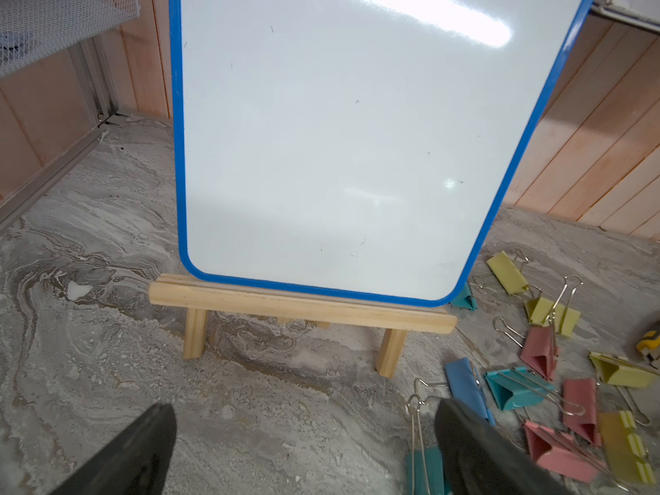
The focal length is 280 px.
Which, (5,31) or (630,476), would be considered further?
(630,476)

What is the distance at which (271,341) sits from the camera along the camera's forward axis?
0.255 m

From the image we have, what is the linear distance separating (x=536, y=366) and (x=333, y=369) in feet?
0.744

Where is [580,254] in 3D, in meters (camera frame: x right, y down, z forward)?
(0.396, 0.011, 0.480)

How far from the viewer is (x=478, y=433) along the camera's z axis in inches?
2.81

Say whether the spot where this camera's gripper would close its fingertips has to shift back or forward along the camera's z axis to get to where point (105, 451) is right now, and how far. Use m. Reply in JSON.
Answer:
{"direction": "back", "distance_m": 0.025}

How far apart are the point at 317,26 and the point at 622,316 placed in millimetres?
520

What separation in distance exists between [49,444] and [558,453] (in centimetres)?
39.7

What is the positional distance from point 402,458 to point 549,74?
0.263 meters

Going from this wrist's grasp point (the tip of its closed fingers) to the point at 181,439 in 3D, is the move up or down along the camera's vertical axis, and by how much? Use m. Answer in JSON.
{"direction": "down", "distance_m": 0.080}

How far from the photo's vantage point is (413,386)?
26.8 centimetres

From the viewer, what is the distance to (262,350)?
248 millimetres

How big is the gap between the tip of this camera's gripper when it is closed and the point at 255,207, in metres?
0.117

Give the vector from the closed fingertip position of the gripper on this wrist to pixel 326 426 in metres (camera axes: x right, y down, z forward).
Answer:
(0.004, 0.086, 0.132)

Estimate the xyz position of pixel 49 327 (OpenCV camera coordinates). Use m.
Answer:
(-0.235, 0.063, 0.210)

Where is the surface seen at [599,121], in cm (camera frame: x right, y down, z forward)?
(40.3, -17.8, 46.0)

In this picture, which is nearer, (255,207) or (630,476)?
(255,207)

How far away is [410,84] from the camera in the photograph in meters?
0.161

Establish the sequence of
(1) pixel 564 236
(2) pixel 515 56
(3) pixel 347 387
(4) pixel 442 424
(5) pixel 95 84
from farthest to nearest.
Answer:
(1) pixel 564 236
(5) pixel 95 84
(3) pixel 347 387
(2) pixel 515 56
(4) pixel 442 424

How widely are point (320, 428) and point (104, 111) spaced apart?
21.17 inches

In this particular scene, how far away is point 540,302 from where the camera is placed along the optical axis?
0.353m

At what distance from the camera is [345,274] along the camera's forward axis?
0.667ft

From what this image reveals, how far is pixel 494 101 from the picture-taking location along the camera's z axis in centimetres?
17.2

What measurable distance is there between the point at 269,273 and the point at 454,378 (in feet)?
0.680

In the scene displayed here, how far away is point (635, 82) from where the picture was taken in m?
0.427

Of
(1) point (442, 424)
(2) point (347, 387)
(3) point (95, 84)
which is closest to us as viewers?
(1) point (442, 424)
